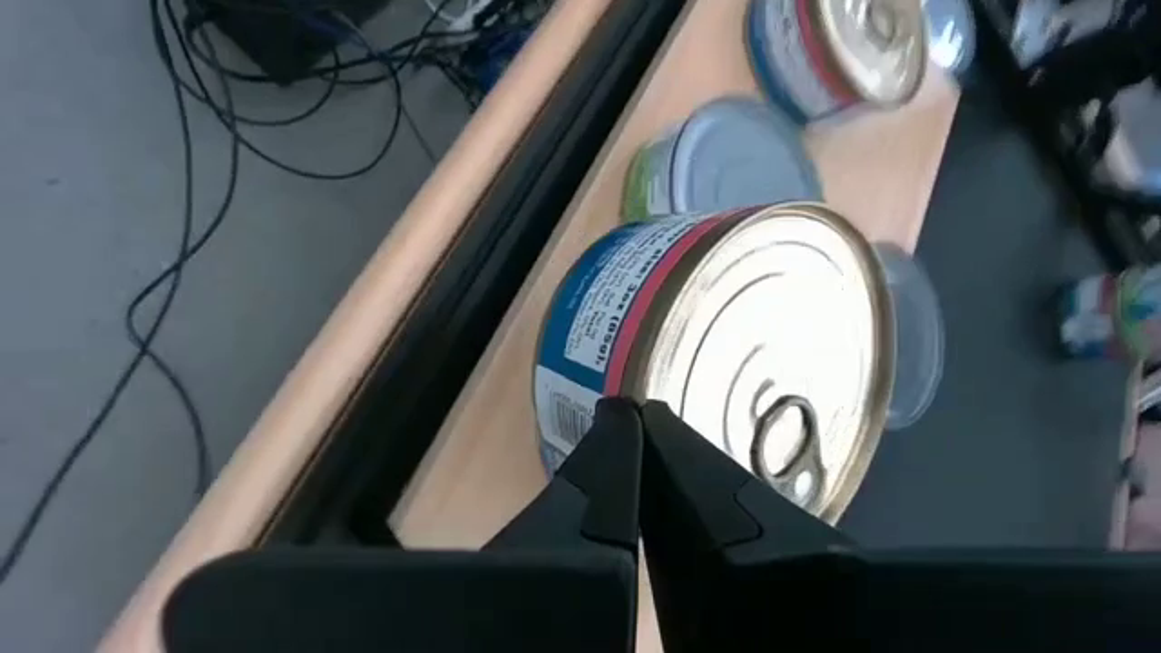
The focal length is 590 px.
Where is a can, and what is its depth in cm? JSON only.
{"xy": [719, 316], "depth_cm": 12.0}
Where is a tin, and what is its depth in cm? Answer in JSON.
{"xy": [728, 162], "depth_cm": 21.4}
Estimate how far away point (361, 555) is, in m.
0.038
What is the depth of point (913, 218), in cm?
34.7
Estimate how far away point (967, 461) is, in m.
0.452
